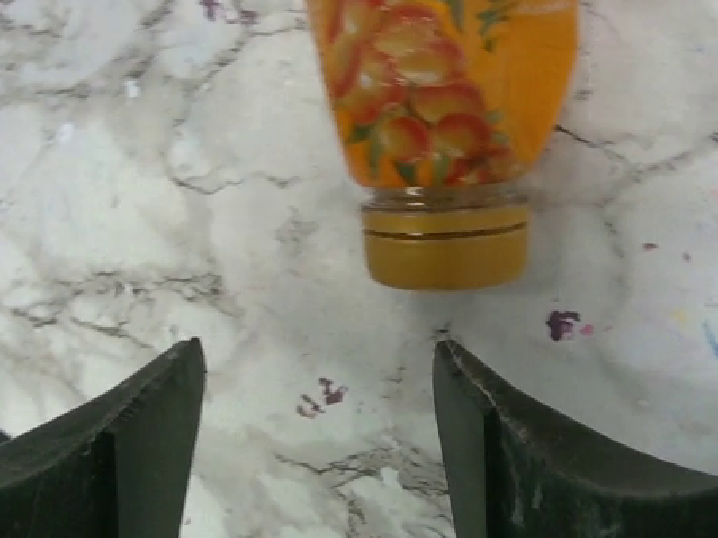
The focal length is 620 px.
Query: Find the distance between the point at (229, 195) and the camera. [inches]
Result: 8.5 in
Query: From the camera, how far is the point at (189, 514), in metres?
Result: 0.248 m
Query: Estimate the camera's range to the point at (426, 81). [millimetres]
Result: 118 mm
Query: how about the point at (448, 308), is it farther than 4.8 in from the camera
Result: yes
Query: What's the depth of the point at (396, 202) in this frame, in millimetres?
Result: 138 mm
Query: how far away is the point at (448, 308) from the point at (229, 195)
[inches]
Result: 3.4 in
